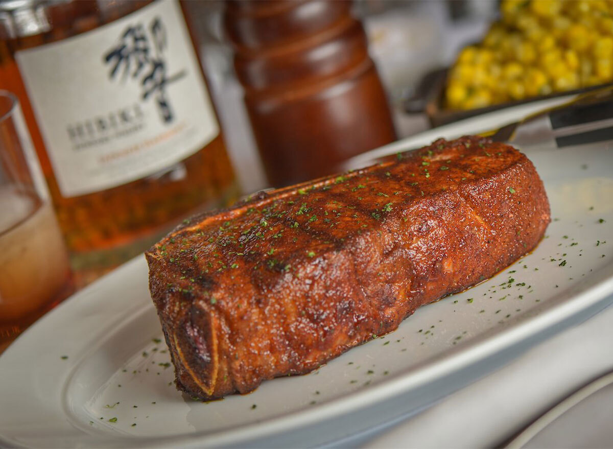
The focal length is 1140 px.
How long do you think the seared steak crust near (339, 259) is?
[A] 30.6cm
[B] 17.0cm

[B] 17.0cm

